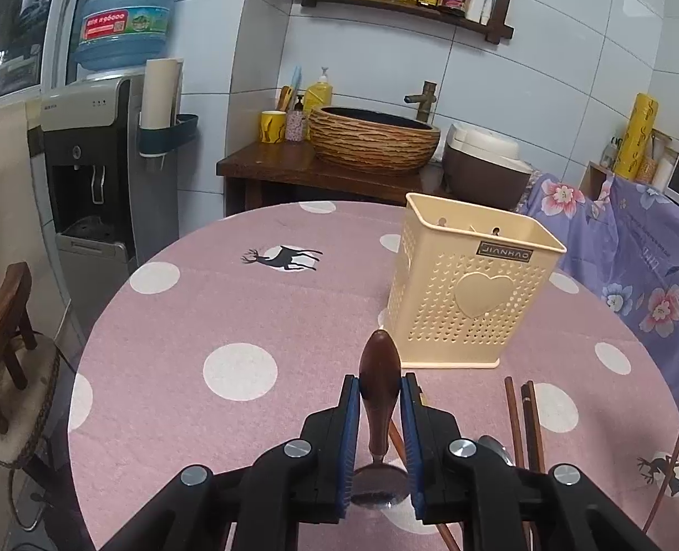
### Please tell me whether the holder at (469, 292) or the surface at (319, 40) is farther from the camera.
the surface at (319, 40)

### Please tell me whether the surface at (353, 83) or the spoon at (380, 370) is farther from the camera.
the surface at (353, 83)

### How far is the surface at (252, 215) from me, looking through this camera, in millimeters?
568 millimeters

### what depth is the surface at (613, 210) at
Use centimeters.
89.3 centimeters

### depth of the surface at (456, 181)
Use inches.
31.7 inches

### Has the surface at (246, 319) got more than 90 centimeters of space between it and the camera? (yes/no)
no

